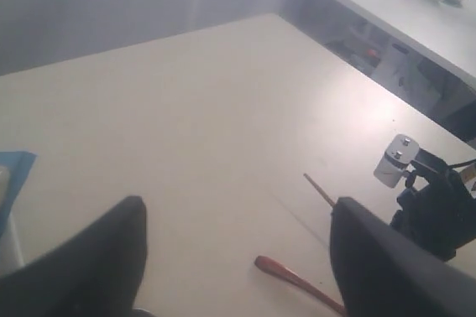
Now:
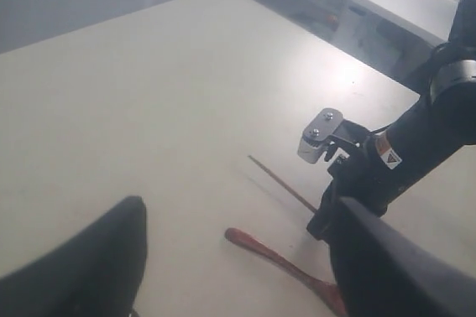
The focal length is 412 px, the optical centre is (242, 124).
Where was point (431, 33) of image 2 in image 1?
[475, 78]
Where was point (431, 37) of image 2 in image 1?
[474, 81]
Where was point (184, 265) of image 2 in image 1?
[213, 287]
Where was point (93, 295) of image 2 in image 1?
on the gripper
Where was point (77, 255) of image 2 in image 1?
on the gripper
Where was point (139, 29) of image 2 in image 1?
[188, 50]
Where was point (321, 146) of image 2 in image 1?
moved
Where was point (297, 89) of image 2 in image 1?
[336, 121]
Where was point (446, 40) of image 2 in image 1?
out of view
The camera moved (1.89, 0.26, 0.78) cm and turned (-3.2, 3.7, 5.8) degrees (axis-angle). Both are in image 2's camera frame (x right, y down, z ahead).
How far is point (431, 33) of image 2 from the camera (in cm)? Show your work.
Same point in image 1: (475, 78)
Lens distortion: small
Corrected for the turn = (475, 78) rotated by (3.2, -3.7, -5.8) degrees = (436, 35)
Disparity in x = 436 − 431 = 5 px, too small to triangulate
Estimated depth ≈ 120.2 cm
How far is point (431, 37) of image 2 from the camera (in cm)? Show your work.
Same point in image 1: (474, 81)
Lens distortion: small
Corrected for the turn = (474, 81) rotated by (3.2, -3.7, -5.8) degrees = (436, 38)
Disparity in x = 436 − 431 = 5 px, too small to triangulate
Estimated depth ≈ 120.6 cm
